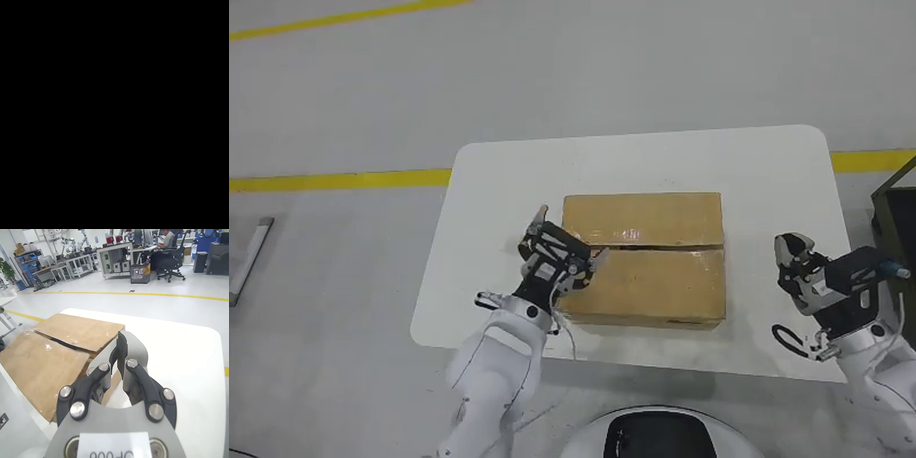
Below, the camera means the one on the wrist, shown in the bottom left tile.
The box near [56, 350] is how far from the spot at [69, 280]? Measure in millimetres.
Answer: approximately 5294 mm
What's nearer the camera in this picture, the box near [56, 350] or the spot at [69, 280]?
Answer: the box near [56, 350]
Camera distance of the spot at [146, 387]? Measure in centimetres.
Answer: approximately 7.1 cm
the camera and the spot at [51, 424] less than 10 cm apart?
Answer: no
